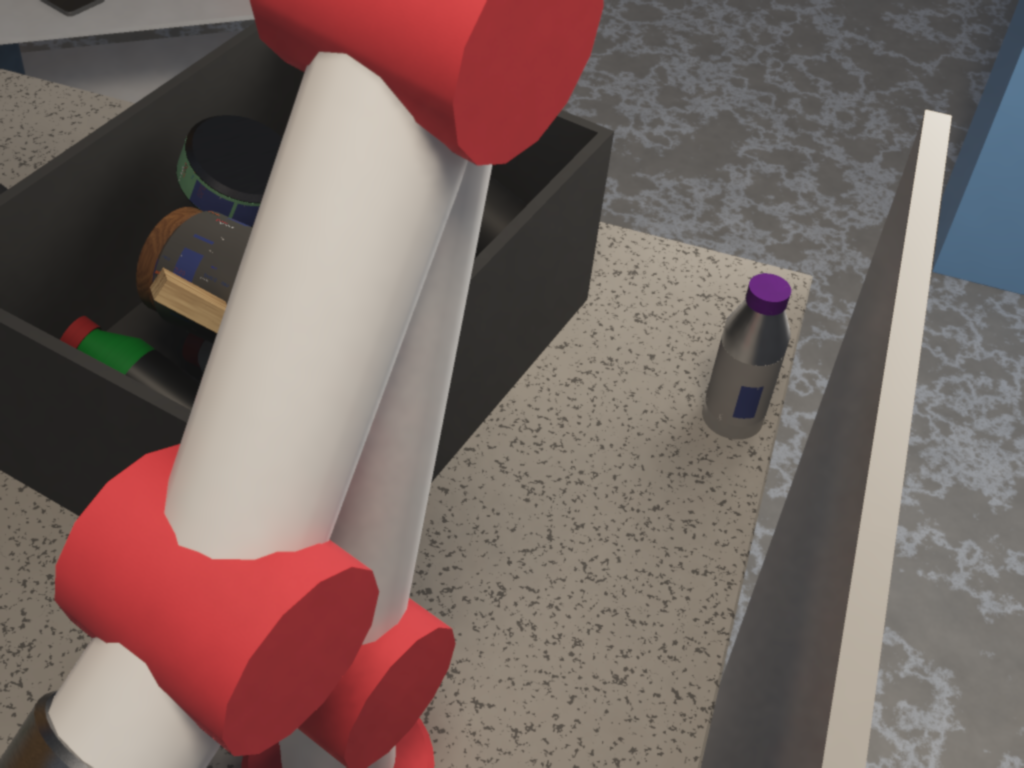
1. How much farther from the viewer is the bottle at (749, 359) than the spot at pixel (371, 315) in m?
0.484
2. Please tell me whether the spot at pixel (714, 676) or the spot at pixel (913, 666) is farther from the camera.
spot at pixel (913, 666)
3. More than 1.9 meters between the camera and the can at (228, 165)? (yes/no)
No.
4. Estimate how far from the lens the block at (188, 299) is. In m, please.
0.857
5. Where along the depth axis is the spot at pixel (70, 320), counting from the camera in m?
0.993
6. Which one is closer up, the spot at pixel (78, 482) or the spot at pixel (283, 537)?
spot at pixel (283, 537)
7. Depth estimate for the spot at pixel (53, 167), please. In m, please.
0.909
